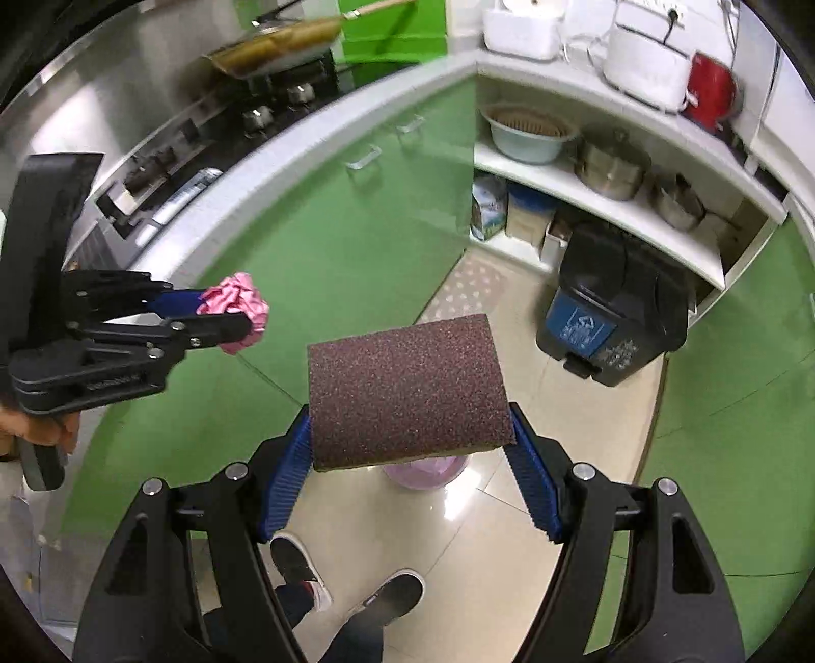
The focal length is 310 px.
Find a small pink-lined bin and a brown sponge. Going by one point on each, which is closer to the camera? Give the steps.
Small pink-lined bin: at (428, 469), depth ≈ 75.5 cm
Brown sponge: at (405, 388), depth ≈ 10.6 cm
Depths: 10.6 < 75.5
Closer: brown sponge
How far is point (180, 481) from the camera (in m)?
0.36
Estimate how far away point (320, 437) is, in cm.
10.1
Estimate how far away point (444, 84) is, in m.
0.50
